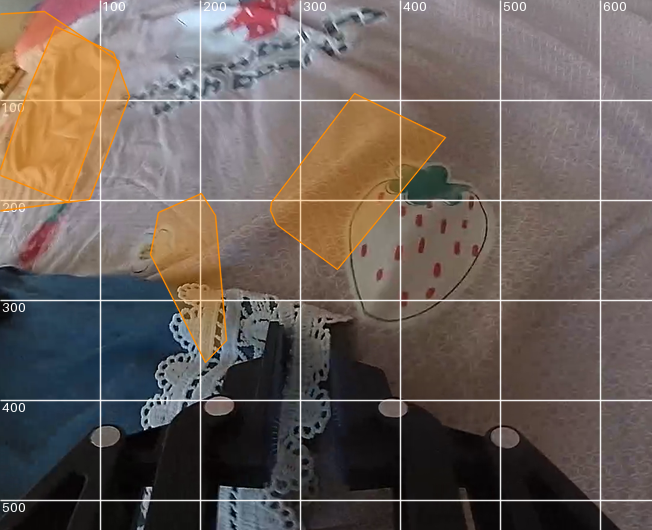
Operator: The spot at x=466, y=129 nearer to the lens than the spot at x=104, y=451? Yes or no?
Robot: No
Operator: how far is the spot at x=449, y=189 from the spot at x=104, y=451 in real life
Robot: About 0.142 m, straight-line.
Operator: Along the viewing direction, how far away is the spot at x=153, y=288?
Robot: Somewhere near 0.145 m.
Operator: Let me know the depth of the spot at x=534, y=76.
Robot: About 0.146 m.
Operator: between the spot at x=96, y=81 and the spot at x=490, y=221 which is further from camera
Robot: Looks like the spot at x=96, y=81.
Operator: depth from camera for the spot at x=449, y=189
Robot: I'd say 0.139 m.
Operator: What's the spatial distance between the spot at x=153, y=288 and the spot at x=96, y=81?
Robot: About 0.373 m.
